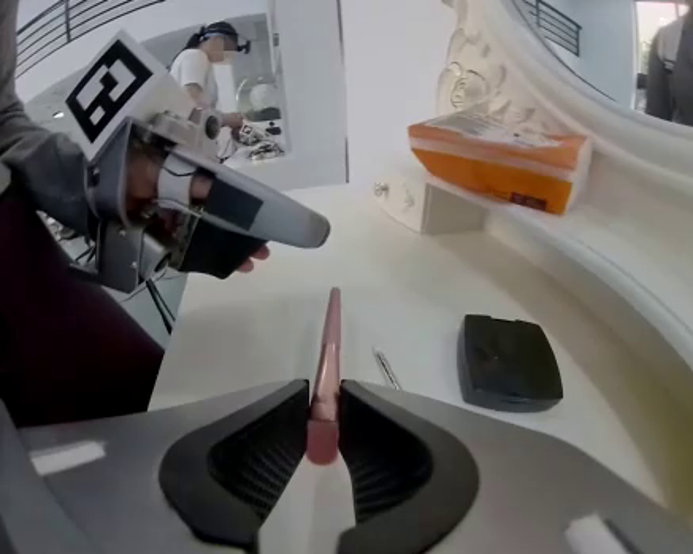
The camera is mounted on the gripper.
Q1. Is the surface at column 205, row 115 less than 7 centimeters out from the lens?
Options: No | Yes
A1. No

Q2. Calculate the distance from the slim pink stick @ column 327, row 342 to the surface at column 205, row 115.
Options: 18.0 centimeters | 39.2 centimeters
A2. 18.0 centimeters

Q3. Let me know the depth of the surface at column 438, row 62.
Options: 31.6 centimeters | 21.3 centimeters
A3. 31.6 centimeters

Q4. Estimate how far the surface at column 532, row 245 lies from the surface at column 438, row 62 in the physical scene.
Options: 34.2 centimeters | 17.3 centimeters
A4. 34.2 centimeters

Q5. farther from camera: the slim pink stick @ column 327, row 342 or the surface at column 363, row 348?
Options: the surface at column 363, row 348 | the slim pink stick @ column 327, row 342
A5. the surface at column 363, row 348

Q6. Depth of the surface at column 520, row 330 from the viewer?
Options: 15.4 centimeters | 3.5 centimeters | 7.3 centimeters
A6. 15.4 centimeters

